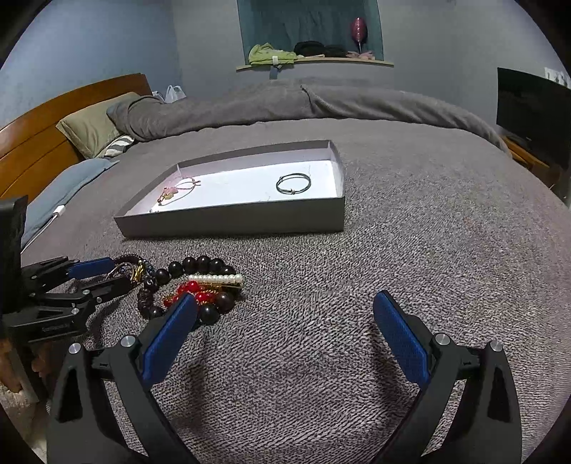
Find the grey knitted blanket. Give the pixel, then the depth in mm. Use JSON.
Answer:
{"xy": [392, 268], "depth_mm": 152}

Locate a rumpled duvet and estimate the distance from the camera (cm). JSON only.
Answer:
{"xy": [285, 100], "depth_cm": 68.2}

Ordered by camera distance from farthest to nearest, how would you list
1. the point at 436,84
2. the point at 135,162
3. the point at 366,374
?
the point at 436,84 → the point at 135,162 → the point at 366,374

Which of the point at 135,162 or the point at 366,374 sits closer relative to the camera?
the point at 366,374

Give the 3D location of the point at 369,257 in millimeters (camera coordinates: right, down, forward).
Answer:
(70, 19, 168)

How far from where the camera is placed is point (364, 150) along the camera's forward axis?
37.5cm

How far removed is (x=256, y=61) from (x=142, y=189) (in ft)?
7.18

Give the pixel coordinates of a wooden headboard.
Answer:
[43, 135]

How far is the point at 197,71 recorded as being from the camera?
1.82 metres

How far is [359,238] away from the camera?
0.19 metres

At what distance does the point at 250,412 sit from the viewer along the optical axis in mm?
93

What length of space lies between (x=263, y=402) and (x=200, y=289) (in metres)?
0.09

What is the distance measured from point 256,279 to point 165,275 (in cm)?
8.5

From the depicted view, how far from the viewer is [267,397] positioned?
0.10 m

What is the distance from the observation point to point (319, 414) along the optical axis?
89 mm

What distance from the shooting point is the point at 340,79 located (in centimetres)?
104.9

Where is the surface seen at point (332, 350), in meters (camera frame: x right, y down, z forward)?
(0.029, 0.068, 0.113)

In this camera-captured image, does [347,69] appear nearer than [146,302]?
No

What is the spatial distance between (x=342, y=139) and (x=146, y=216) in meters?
0.41

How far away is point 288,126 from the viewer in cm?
59.9
